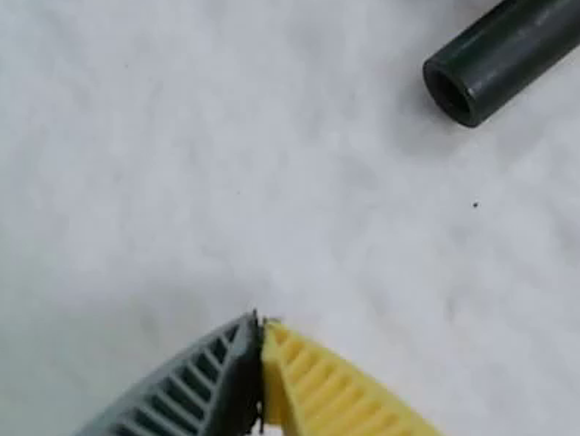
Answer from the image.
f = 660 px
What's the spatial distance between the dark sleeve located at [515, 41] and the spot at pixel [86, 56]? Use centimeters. 11.5 cm.
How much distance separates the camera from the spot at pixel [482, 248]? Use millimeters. 164 mm.
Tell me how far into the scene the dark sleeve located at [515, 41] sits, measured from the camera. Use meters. 0.161 m.
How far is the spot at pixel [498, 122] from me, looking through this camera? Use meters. 0.171 m.
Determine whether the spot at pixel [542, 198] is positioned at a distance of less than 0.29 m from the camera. Yep.
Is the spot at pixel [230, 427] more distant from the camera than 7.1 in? Nope.
